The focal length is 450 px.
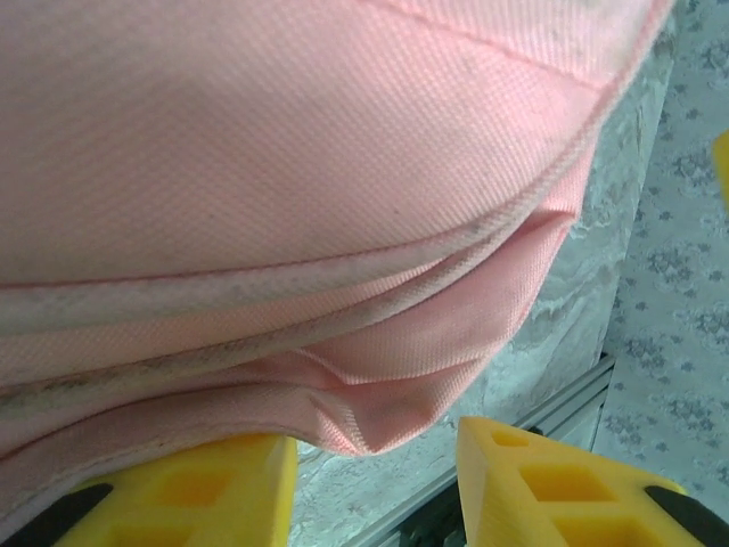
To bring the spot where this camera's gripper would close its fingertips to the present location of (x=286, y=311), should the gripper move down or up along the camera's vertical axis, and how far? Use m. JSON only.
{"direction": "up", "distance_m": 0.028}

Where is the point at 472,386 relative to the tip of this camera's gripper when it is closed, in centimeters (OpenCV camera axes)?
(8.0, 4.9, 23.8)

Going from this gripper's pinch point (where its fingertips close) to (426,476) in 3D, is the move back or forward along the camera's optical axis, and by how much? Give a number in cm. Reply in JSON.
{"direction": "forward", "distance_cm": 22.7}

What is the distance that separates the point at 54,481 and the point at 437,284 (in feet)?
0.219

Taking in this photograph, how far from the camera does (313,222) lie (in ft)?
0.211

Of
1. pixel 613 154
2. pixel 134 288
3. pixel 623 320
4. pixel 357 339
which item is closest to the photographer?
pixel 134 288

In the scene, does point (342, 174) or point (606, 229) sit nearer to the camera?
point (342, 174)

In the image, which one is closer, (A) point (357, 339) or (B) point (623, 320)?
(A) point (357, 339)

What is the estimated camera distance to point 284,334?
7.5 centimetres

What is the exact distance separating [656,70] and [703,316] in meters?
0.275

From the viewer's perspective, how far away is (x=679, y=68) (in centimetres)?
47.4

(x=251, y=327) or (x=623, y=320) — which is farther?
(x=623, y=320)

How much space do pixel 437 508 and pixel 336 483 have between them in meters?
0.134

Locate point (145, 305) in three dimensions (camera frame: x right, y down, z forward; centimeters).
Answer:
(-2.9, 0.4, 5.8)

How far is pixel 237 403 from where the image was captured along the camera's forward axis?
77mm

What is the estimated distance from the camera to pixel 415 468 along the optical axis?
1.004 ft

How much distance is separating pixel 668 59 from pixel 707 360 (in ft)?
1.075

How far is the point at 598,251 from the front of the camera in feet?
1.430

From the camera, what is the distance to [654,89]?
0.419m

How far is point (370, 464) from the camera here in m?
0.266

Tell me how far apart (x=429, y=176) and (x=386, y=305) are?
0.077ft

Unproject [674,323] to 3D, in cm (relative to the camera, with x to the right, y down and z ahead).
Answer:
(36.6, 5.8, 51.8)

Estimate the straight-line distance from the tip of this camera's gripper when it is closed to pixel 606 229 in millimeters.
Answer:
423

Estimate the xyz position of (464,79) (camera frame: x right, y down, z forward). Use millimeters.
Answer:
(15, -28, 64)

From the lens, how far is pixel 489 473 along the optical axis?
0.227 ft

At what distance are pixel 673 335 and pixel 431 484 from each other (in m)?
0.379

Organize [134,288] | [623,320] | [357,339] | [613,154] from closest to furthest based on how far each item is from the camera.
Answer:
[134,288], [357,339], [613,154], [623,320]
